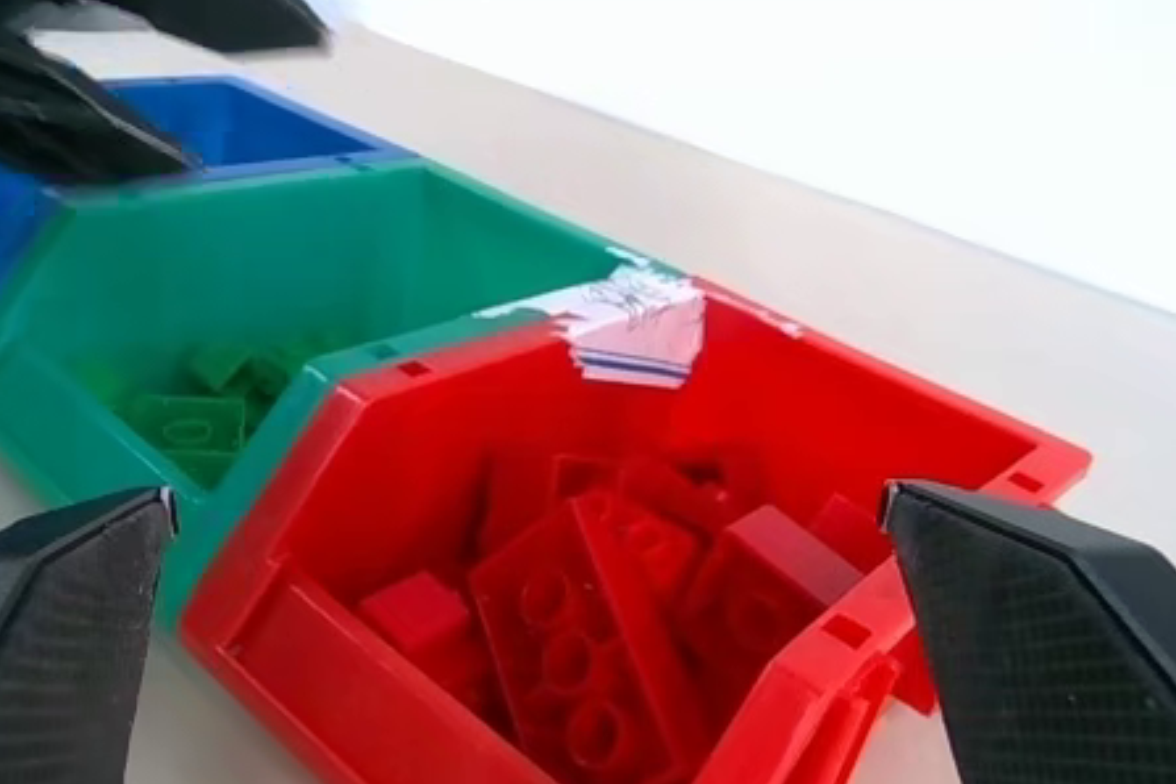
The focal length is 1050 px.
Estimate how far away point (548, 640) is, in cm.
21.6
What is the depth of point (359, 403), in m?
0.22
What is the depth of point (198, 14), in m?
0.28
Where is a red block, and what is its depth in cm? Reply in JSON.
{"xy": [593, 680], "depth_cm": 20.2}
